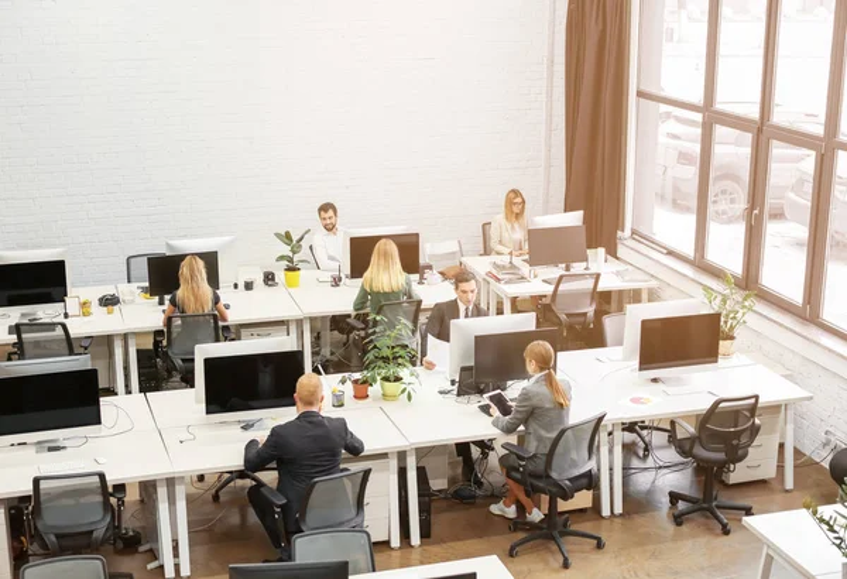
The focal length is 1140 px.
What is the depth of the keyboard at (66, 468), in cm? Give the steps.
Endpoints: (38, 470), (88, 465)
Real size ≈ 28.1 cm
Apparent size = √((88 - 38)² + (470 - 465)²) = 50 px
Distance from the camera = focal length · real size / apparent size = 1140 · 28.1 / 50 = 640.7 cm
